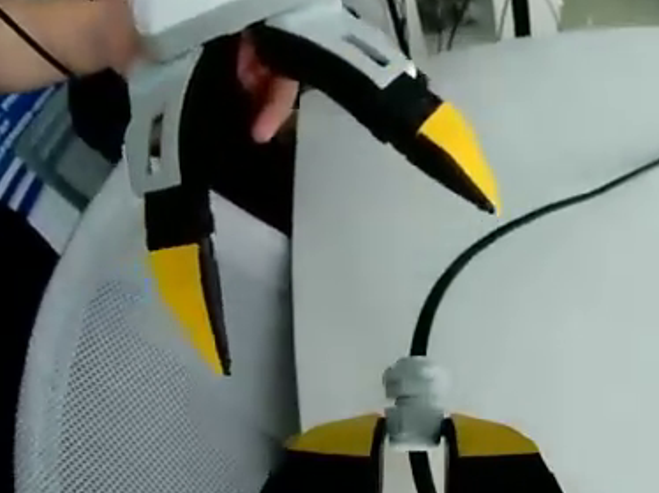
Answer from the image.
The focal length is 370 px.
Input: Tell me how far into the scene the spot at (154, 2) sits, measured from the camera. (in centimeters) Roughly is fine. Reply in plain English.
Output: From the viewpoint of this photo, the spot at (154, 2) is 10cm away.
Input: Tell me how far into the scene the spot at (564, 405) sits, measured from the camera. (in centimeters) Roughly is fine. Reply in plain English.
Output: From the viewpoint of this photo, the spot at (564, 405) is 18cm away.
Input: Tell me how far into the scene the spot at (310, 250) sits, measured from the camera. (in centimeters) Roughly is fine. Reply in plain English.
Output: From the viewpoint of this photo, the spot at (310, 250) is 33cm away.
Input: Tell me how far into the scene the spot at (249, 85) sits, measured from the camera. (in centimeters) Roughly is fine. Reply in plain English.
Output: From the viewpoint of this photo, the spot at (249, 85) is 18cm away.
